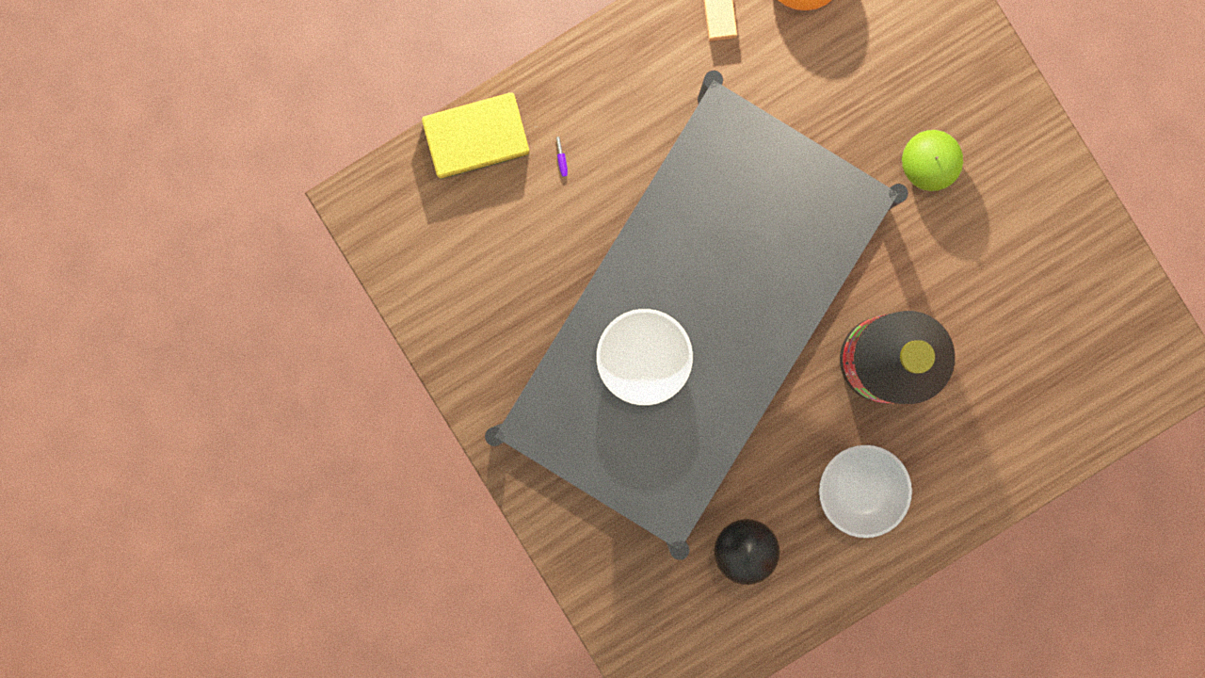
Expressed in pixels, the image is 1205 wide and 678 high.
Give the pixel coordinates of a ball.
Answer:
(747, 552)

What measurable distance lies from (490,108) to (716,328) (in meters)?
0.35

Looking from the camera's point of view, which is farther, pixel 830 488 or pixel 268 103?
pixel 268 103

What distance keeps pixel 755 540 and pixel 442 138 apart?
515 millimetres

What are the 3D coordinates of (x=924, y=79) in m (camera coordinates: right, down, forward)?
(0.331, -0.267, 2.743)

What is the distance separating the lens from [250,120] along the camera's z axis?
3519mm

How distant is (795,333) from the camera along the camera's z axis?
8.402 feet

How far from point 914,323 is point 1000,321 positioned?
0.925 feet

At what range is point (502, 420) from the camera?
8.980 ft

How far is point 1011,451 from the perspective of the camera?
273.7cm

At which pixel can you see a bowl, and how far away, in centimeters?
(865, 491), 273.2 centimeters

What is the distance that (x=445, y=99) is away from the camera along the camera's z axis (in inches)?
138.55

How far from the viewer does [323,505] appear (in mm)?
3511

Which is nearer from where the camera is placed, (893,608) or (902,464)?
(902,464)

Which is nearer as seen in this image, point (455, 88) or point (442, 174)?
point (442, 174)

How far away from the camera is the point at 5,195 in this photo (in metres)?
3.52

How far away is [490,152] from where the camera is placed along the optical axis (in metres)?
2.71

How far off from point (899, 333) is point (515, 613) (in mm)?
1168

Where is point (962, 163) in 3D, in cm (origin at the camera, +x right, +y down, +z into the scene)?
(36.5, -17.8, 270.4)
